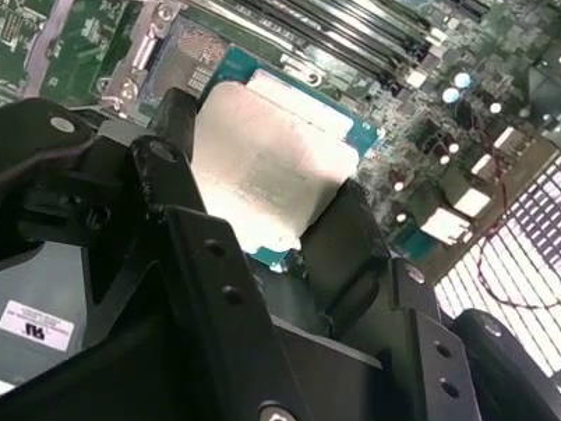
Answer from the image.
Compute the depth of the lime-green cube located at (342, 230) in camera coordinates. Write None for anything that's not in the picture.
None

Which one is farther, camera-wise: the cpu located at (267, 172) or the point at (526, 365)? Write None for anything that's not in the picture.
the cpu located at (267, 172)

Is there a socket in view? True or false?
true

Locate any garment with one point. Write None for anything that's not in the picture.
None

